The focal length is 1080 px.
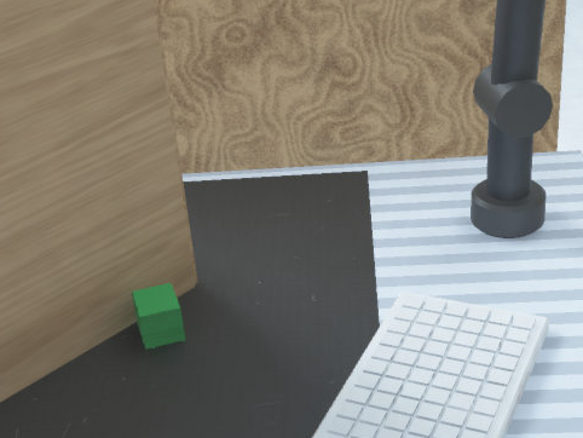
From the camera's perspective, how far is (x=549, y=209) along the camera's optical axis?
3.574ft

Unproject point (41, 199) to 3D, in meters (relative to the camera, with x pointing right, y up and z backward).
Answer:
(-0.200, 0.016, -0.854)

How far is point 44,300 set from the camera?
887 millimetres

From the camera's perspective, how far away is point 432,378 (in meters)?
0.85

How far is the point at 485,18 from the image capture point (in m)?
1.30

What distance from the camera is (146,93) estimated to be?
900 mm

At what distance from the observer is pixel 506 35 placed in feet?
3.16

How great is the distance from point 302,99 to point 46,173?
563 millimetres

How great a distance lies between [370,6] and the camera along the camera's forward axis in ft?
4.25

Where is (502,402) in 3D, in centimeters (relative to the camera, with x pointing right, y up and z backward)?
(16.0, -13.9, -82.4)

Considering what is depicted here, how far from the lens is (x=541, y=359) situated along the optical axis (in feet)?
2.91

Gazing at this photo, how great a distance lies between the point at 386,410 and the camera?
2.702 ft

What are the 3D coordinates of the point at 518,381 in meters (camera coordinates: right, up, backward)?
(0.176, -0.126, -0.843)
